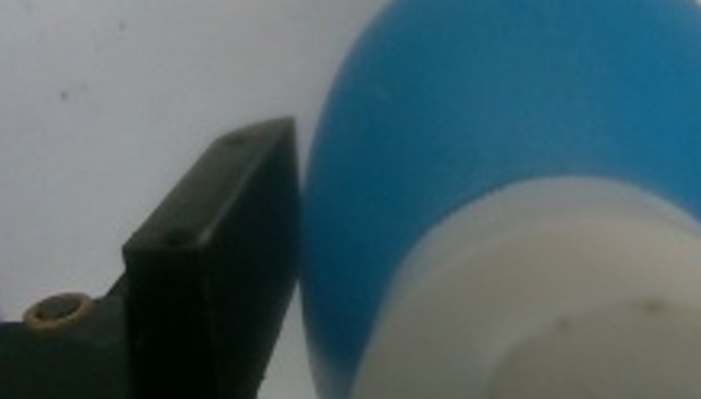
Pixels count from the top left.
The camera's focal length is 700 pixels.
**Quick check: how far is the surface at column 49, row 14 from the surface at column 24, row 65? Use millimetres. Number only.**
20

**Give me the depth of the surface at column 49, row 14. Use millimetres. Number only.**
239

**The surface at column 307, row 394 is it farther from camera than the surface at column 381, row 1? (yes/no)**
yes

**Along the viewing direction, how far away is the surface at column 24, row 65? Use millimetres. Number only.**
245

